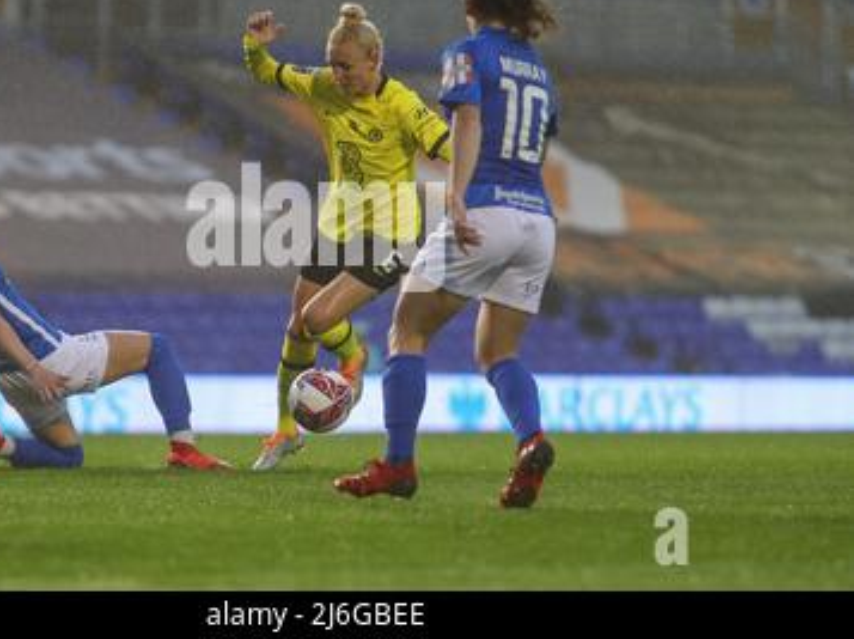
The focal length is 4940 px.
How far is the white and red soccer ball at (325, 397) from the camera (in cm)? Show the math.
Edges: (288, 400), (355, 400)
Physical size ~ 27.2 cm
Size in pixels = 355 - 288 = 67 px
Distance from the camera = focal length * physical size / size in pixels = 4940 * 27.2 / 67 = 2005.5 cm
